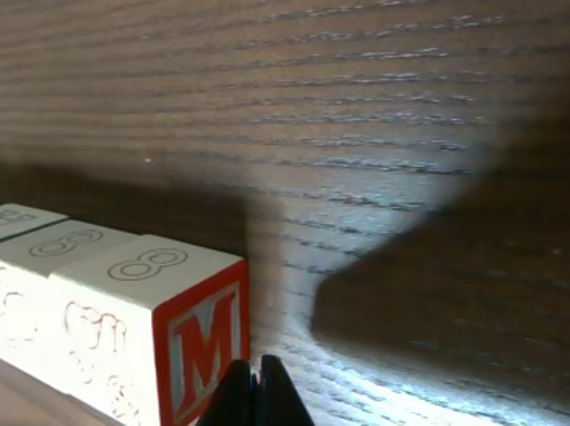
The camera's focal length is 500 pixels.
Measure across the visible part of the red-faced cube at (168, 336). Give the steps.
True span ≈ 3.8 cm
Edges: (67, 352), (247, 324)
Apparent span = sqrt((247 - 67)^2 + (352 - 324)^2) = 182 px
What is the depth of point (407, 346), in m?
0.09
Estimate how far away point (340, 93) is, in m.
0.09
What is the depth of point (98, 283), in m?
0.10
